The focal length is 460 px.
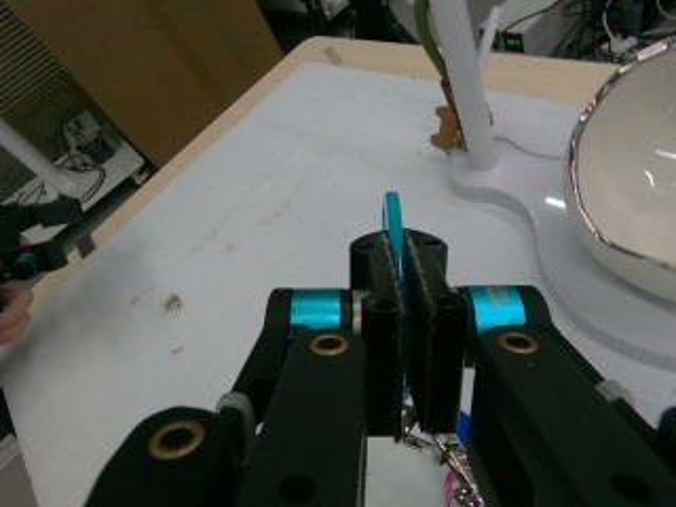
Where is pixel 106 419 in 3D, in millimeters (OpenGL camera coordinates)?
(-186, -134, -371)

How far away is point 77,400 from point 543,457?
441 millimetres

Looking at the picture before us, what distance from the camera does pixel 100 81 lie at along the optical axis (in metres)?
1.657

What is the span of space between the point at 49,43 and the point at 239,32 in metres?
0.682

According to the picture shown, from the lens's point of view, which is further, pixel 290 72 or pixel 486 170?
pixel 290 72

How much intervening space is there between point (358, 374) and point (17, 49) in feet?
8.849

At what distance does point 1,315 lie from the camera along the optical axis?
0.417 m

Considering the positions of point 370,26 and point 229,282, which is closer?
point 229,282

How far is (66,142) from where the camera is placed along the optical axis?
213.8 cm

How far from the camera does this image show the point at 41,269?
36.0 centimetres

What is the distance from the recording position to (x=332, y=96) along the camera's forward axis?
20.95 inches

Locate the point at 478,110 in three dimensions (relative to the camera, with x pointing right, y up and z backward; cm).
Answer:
(9.7, 9.8, -31.3)

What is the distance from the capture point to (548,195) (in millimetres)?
309

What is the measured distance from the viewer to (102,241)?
0.579 m

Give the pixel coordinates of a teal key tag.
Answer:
(391,239)

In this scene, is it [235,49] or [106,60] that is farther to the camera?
[235,49]

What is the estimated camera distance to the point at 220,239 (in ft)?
1.485

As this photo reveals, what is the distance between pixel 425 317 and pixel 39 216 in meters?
0.460
